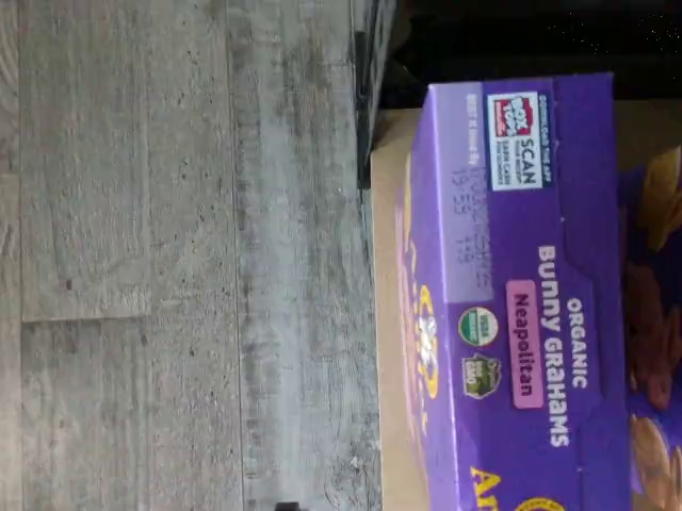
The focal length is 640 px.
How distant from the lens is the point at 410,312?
9.93 inches

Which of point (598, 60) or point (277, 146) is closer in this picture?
point (598, 60)

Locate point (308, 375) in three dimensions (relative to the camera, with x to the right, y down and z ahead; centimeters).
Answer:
(-2.8, 7.3, 43.0)

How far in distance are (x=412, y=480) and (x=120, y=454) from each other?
19.5 centimetres

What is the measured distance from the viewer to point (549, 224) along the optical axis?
0.162 metres

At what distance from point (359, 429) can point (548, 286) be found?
0.290 metres

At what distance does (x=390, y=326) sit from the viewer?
0.364 m

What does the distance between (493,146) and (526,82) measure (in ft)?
0.061

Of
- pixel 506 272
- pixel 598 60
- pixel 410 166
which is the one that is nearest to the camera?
pixel 506 272

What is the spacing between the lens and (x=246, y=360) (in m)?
0.429

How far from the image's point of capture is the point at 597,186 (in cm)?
16.3

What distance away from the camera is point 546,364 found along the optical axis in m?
0.160

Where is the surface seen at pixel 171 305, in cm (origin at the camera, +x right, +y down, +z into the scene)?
(-12.0, 2.5, 43.0)

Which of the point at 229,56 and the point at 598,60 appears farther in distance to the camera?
the point at 229,56

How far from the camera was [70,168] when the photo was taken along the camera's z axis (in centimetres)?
43.5

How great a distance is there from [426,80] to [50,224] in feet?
0.880

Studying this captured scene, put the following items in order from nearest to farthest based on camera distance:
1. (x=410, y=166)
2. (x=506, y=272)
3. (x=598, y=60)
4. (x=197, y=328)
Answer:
1. (x=506, y=272)
2. (x=410, y=166)
3. (x=598, y=60)
4. (x=197, y=328)

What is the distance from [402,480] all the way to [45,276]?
10.50 inches

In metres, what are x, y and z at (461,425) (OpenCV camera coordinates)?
(0.028, 0.040, 0.161)

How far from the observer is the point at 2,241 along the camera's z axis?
1.411 feet

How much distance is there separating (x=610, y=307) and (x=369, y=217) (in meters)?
0.288

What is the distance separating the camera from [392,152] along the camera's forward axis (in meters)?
0.368

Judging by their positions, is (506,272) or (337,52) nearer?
(506,272)
